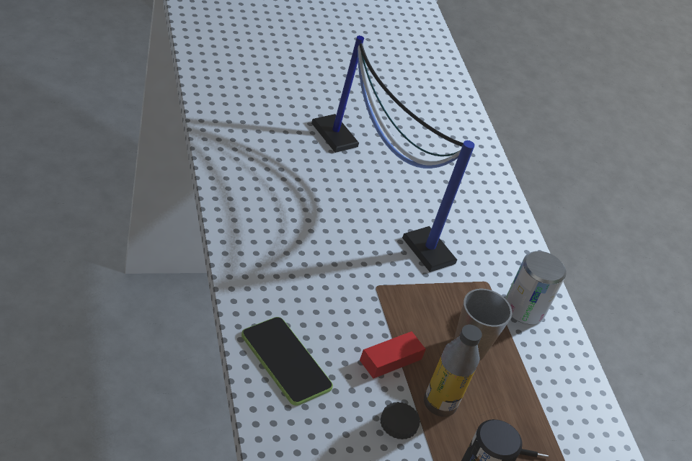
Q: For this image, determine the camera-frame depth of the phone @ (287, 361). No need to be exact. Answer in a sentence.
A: Its depth is about 1.7 metres.
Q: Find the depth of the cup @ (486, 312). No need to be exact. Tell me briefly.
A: Looks like 1.8 metres.
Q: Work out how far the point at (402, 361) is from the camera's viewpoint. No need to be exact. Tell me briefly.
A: About 1.7 metres from the camera.
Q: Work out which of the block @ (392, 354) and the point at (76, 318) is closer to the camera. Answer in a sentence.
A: I'd say the block @ (392, 354).
